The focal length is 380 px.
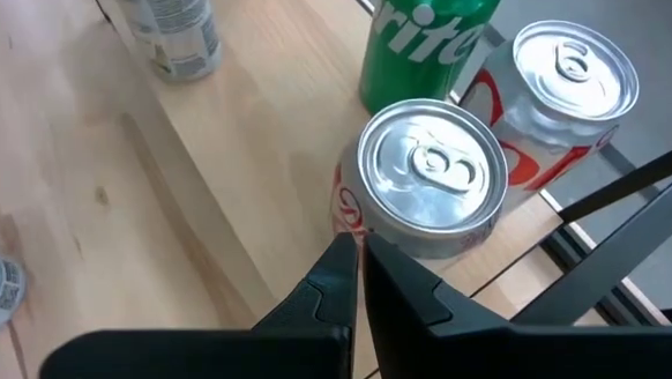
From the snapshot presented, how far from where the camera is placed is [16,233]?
10.81 inches

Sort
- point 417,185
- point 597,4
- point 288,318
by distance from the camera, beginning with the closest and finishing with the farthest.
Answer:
point 288,318 → point 417,185 → point 597,4

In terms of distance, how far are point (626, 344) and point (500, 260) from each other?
232mm

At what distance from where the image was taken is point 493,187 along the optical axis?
0.132 metres

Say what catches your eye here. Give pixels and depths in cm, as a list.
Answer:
- silver-red can (559, 81): 15.4 cm
- silver-topped can (432, 175): 13.1 cm
- green can (432, 41): 20.1 cm

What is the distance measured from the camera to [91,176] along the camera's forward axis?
29.9 cm

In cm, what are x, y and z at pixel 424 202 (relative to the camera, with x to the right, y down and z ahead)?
(3.0, 0.4, 12.7)

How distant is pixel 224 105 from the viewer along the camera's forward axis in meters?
0.283

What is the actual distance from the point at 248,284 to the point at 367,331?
0.098 meters

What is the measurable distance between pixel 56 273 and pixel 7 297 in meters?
0.031

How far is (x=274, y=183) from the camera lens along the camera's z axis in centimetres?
25.9

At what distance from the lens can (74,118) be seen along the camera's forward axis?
32.0cm

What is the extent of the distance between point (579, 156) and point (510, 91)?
0.138ft

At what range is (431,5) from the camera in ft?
0.609

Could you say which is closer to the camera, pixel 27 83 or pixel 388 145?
pixel 388 145

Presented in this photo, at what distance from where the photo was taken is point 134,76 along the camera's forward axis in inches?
13.50

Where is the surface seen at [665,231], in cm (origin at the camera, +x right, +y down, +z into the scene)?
(10.2, 1.3, 11.6)

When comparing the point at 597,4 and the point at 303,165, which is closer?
the point at 303,165
